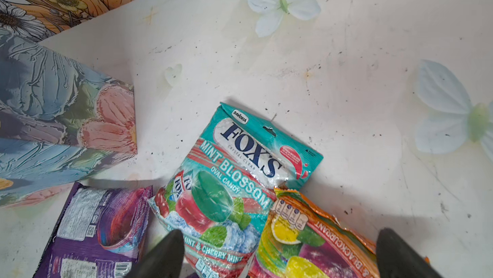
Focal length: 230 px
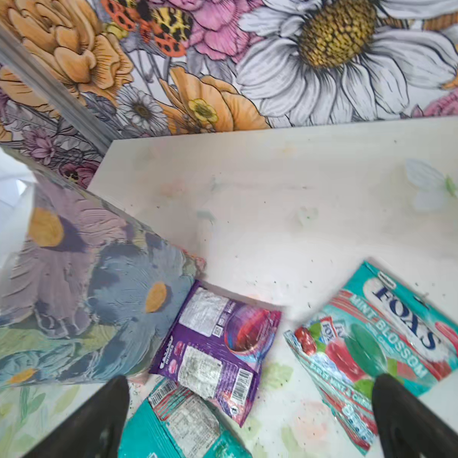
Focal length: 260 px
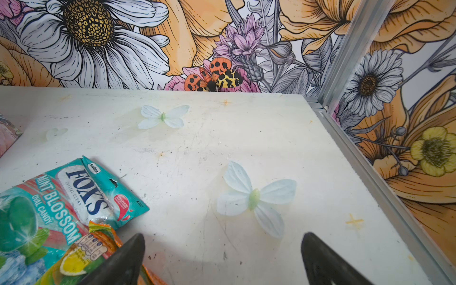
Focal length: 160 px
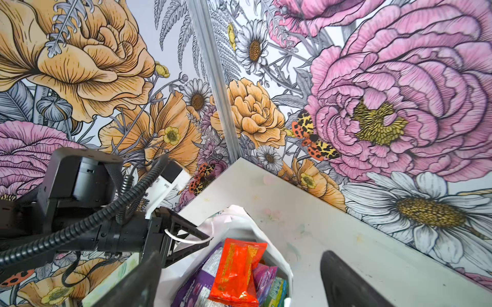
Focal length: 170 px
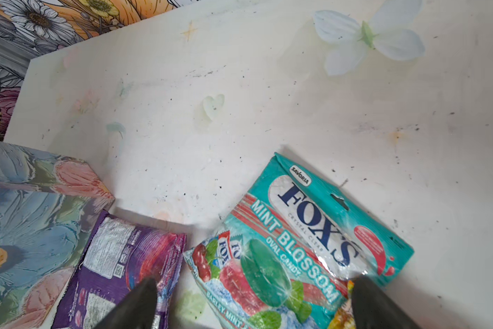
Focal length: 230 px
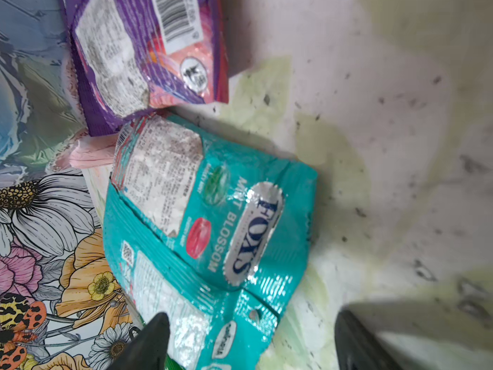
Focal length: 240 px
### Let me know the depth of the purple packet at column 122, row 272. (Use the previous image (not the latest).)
Its depth is about 26.1 cm.

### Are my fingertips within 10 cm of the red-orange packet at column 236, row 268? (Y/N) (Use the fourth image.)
N

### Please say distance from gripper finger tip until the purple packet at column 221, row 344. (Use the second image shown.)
The gap is 25.6 cm.

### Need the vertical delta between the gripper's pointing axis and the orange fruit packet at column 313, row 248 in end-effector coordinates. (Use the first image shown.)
Jog 8.7 cm down.

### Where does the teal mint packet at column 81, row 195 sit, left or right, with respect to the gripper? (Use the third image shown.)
For the teal mint packet at column 81, row 195, it's left.

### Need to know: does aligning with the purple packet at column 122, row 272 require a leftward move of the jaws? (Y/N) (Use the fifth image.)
Y

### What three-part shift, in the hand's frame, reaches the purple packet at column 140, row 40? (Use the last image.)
4.4 cm to the left, 9.5 cm up and 5.2 cm forward, gripper frame.

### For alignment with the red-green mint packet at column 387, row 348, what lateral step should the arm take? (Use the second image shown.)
Best guess: 14.6 cm to the right.

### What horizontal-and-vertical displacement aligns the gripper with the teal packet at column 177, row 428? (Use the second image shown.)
8.7 cm to the left and 24.4 cm down to line up with the teal packet at column 177, row 428.

